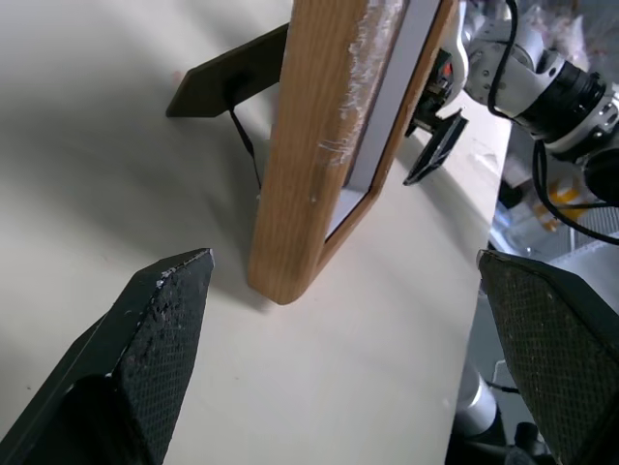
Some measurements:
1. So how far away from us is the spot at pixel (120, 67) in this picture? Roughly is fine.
Approx. 201 mm
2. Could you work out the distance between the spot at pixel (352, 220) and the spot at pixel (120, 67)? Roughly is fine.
Approx. 152 mm
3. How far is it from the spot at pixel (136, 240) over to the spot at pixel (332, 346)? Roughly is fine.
Approx. 108 mm
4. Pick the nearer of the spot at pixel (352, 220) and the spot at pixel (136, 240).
The spot at pixel (136, 240)
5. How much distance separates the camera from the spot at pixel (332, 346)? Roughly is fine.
Approx. 198 mm
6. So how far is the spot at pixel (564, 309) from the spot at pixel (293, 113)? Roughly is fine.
Approx. 87 mm
